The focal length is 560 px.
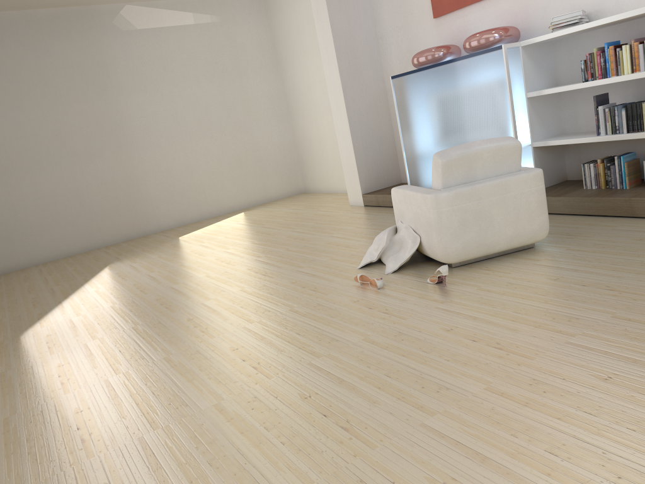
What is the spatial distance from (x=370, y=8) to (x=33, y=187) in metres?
5.47

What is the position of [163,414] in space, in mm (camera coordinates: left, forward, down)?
(772, 2712, 836)

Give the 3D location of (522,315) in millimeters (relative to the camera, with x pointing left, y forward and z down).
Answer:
(-1076, 3006, 395)

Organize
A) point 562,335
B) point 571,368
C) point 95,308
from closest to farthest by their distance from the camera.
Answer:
point 571,368 < point 562,335 < point 95,308

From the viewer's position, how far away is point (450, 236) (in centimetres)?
392

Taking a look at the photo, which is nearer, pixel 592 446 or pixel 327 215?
pixel 592 446

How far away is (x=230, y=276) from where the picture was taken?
17.0 ft

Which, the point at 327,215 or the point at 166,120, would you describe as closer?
the point at 327,215

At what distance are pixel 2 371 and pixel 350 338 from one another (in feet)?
8.10

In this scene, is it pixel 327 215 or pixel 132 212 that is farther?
pixel 132 212

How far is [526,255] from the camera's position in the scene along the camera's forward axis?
4021mm

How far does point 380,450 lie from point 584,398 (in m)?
0.81

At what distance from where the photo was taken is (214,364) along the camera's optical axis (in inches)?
126

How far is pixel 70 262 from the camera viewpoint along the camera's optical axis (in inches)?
313

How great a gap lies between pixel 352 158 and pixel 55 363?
15.6 feet

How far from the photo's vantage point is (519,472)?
1.80m

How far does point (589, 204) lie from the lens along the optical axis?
4.70 m

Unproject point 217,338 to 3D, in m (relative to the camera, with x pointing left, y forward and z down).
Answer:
(0.68, 3.61, 0.63)

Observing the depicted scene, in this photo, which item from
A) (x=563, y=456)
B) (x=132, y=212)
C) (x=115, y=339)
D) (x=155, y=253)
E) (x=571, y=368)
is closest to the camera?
(x=563, y=456)

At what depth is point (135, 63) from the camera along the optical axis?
8.81 metres

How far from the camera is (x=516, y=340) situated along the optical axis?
2726 mm

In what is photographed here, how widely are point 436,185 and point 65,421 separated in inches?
110

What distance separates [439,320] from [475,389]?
2.73 ft
